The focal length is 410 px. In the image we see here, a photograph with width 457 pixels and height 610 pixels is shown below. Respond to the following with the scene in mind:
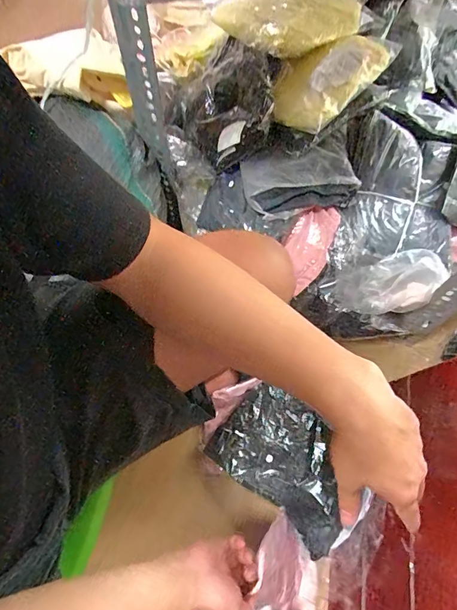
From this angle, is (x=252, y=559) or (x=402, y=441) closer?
(x=402, y=441)

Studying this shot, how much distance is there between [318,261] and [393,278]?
136 mm

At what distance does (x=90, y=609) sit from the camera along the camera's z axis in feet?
1.243

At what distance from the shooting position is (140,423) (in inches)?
19.17

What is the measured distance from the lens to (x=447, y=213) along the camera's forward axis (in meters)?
0.748

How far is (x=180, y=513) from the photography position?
748 mm

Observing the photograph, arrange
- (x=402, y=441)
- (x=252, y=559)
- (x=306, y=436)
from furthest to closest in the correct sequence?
(x=306, y=436)
(x=252, y=559)
(x=402, y=441)

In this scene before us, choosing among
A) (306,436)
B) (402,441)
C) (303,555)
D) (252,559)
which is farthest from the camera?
(306,436)

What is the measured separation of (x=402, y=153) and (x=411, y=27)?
34.4 centimetres

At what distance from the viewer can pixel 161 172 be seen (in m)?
0.752

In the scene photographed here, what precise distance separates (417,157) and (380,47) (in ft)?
0.673

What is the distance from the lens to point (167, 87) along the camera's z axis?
2.814ft

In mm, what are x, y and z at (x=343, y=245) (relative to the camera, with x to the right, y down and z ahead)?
(202, -105, 717)

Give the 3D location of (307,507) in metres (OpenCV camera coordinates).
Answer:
(0.138, 0.351, 0.705)

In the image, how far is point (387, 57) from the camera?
734 millimetres

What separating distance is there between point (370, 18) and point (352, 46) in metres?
0.081

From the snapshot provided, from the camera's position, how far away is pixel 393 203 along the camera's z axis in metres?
0.736

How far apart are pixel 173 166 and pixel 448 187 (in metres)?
0.510

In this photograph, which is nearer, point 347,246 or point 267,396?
point 347,246

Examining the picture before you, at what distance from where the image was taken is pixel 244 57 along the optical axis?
0.744m

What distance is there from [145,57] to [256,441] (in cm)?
64.4

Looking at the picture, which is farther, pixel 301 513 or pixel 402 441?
pixel 301 513

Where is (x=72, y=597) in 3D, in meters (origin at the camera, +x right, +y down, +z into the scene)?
(-0.146, 0.274, 0.380)
